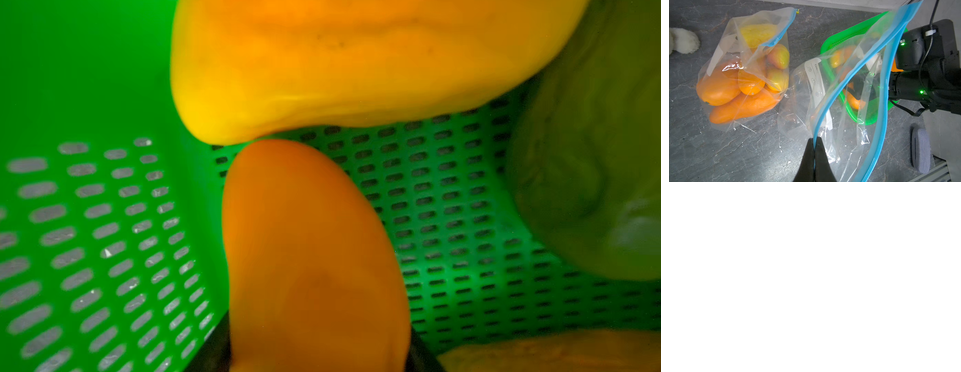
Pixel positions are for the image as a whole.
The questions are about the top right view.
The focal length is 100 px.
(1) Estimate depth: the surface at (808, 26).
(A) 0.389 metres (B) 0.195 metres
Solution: A
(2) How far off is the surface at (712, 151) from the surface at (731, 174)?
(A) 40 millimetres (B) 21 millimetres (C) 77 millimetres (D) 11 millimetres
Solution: C
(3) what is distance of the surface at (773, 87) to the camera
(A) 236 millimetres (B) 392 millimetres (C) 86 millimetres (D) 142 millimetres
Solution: A
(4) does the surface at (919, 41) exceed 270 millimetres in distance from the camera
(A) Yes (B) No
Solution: B
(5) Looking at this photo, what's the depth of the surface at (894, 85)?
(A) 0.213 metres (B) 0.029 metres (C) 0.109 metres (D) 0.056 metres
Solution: A
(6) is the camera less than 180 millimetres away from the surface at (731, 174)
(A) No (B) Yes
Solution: A
